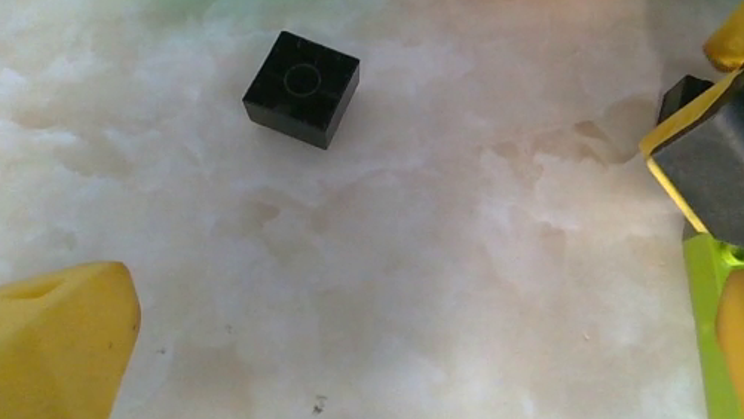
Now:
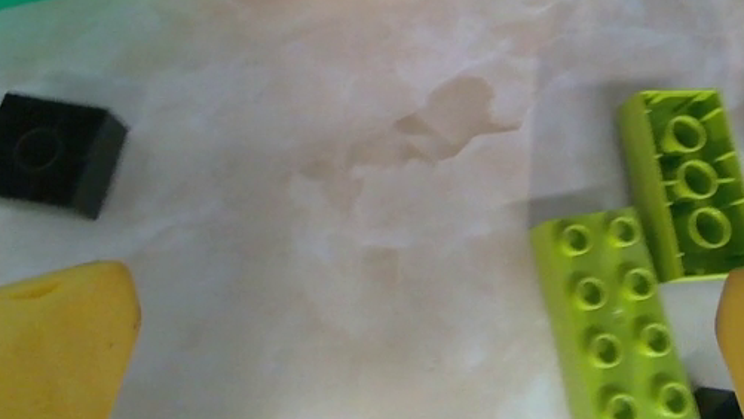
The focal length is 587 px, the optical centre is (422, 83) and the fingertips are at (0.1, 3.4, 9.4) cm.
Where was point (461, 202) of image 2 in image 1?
[626, 204]
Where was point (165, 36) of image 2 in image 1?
[391, 14]
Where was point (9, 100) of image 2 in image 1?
[285, 36]
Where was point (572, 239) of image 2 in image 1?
[733, 250]
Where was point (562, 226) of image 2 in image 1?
[718, 241]
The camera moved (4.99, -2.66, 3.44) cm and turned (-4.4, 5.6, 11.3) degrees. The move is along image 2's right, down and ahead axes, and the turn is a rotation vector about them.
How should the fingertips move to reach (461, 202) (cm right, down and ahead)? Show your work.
Same point in image 1: (626, 204)
Lens distortion: small
Corrected for the turn = (626, 204) rotated by (4.4, -5.6, -11.3) degrees = (577, 120)
Disparity in x = 577 - 461 = 116 px
Pixels from centre = 577 - 422 = 155 px
Depth = (focal length * move right - pixels from centre * move ahead) / disparity = (587 * 4.99 - 155 * 3.44) / 116 = (2929.13 - 533.2) / 116 = 2395.93 / 116 = 20.7 cm
Right of the camera = (x - centre x) * depth / focal length = (461 - 422) * 20.7 / 587 = 1.4 cm
Down from the camera = (y - centre y) * depth / focal length = (202 - 83) * 20.7 / 587 = 4.2 cm
From the fingertips = (right, down, depth) - fingertips = (1.4, 4.2, 20.7) - (0.1, 3.4, 9.4) = (1.3, 0.8, 11.3) cm
Between the fingers? no
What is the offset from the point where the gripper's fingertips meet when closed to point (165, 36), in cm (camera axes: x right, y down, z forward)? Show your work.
Same point in image 1: (391, 14)
Lens distortion: small
Corrected for the turn = (391, 14) rotated by (4.4, -5.6, -11.3) degrees = (315, -20)
Disparity in x = 315 - 165 = 150 px
Pixels from centre = 315 - 422 = -107 px
Depth = (focal length * move right - pixels from centre * move ahead) / disparity = (587 * 4.99 - (-107) * 3.44) / 150 = (2929.13 - (-368.08)) / 150 = 3297.21 / 150 = 22.0 cm
Right of the camera = (x - centre x) * depth / focal length = (165 - 422) * 22.0 / 587 = -9.6 cm
Down from the camera = (y - centre y) * depth / focal length = (36 - 83) * 22.0 / 587 = -1.8 cm
From the fingertips = (right, down, depth) - fingertips = (-9.6, -1.8, 22.0) - (0.1, 3.4, 9.4) = (-9.7, -5.2, 12.6) cm
Between the fingers? no
